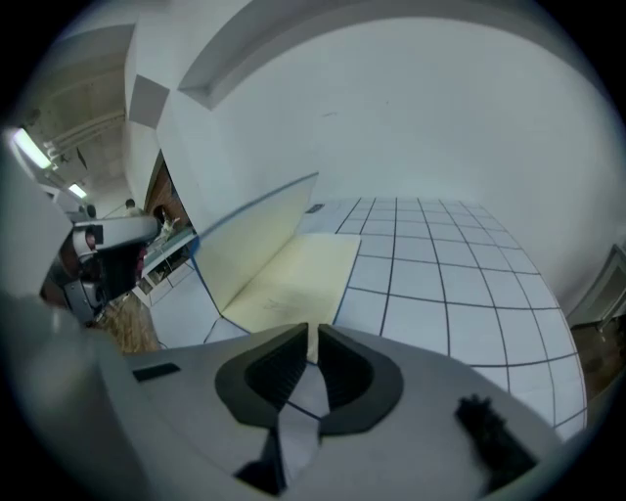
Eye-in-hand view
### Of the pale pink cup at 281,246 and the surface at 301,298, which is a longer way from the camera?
I can't tell, because I don't see any pale pink cup.

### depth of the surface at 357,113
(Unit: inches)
About 13.2 in

